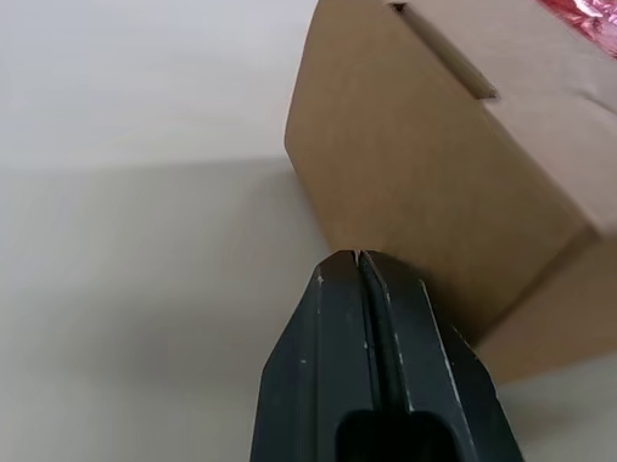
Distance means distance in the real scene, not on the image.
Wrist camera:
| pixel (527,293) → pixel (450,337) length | 13 millimetres |
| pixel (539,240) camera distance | 63 millimetres |
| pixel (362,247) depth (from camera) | 101 millimetres |
